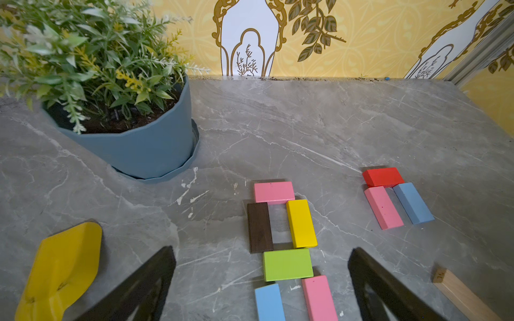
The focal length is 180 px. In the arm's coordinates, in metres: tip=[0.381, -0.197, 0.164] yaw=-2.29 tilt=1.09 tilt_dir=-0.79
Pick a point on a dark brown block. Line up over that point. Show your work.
Dark brown block: pixel (259, 226)
Spot straight below the gripper: (241, 275)
Offset right in the image ≈ 0.021 m
Offset up in the image ≈ 0.052 m
Image right, in the arm's axes = (cos(yaw), sin(yaw)) = (cos(-2.29), sin(-2.29)) = (-0.659, -0.752)
Image up, in the arm's axes = (-sin(yaw), cos(yaw)) = (0.752, -0.659)
Move = offset right × image right + offset up × image up = 0.021 × (-0.659, -0.752) + 0.052 × (0.752, -0.659) = (0.025, -0.050) m
Target = tip + move = (0.381, -0.197) + (0.025, -0.050) = (0.406, -0.247) m
Length of the move = √(0.025² + (-0.050)²) = 0.056 m
Lined up before moving (within 0.02 m)? 0.056 ≥ 0.02, so no
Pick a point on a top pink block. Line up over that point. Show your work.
Top pink block: pixel (273, 193)
Spot straight below the gripper: (241, 275)
Offset right in the image ≈ 0.042 m
Offset up in the image ≈ 0.098 m
Image right, in the arm's axes = (cos(yaw), sin(yaw)) = (cos(-2.29), sin(-2.29)) = (-0.659, -0.752)
Image up, in the arm's axes = (-sin(yaw), cos(yaw)) = (0.752, -0.659)
Move = offset right × image right + offset up × image up = 0.042 × (-0.659, -0.752) + 0.098 × (0.752, -0.659) = (0.046, -0.096) m
Target = tip + move = (0.381, -0.197) + (0.046, -0.096) = (0.427, -0.293) m
Length of the move = √(0.046² + (-0.096)²) = 0.106 m
Lined up before moving (within 0.02 m)? 0.106 ≥ 0.02, so no
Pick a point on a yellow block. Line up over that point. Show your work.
Yellow block: pixel (298, 213)
Spot straight below the gripper: (241, 275)
Offset right in the image ≈ 0.077 m
Offset up in the image ≈ 0.070 m
Image right, in the arm's axes = (cos(yaw), sin(yaw)) = (cos(-2.29), sin(-2.29)) = (-0.659, -0.752)
Image up, in the arm's axes = (-sin(yaw), cos(yaw)) = (0.752, -0.659)
Move = offset right × image right + offset up × image up = 0.077 × (-0.659, -0.752) + 0.070 × (0.752, -0.659) = (0.002, -0.104) m
Target = tip + move = (0.381, -0.197) + (0.002, -0.104) = (0.383, -0.301) m
Length of the move = √(0.002² + (-0.104)²) = 0.104 m
Lined up before moving (within 0.02 m)? 0.104 ≥ 0.02, so no
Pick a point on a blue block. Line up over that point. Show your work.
Blue block: pixel (416, 209)
Spot straight below the gripper: (241, 275)
Offset right in the image ≈ 0.269 m
Offset up in the image ≈ 0.083 m
Image right, in the arm's axes = (cos(yaw), sin(yaw)) = (cos(-2.29), sin(-2.29)) = (-0.659, -0.752)
Image up, in the arm's axes = (-sin(yaw), cos(yaw)) = (0.752, -0.659)
Move = offset right × image right + offset up × image up = 0.269 × (-0.659, -0.752) + 0.083 × (0.752, -0.659) = (-0.115, -0.257) m
Target = tip + move = (0.381, -0.197) + (-0.115, -0.257) = (0.266, -0.454) m
Length of the move = √((-0.115)² + (-0.257)²) = 0.282 m
Lined up before moving (within 0.02 m)? 0.282 ≥ 0.02, so no
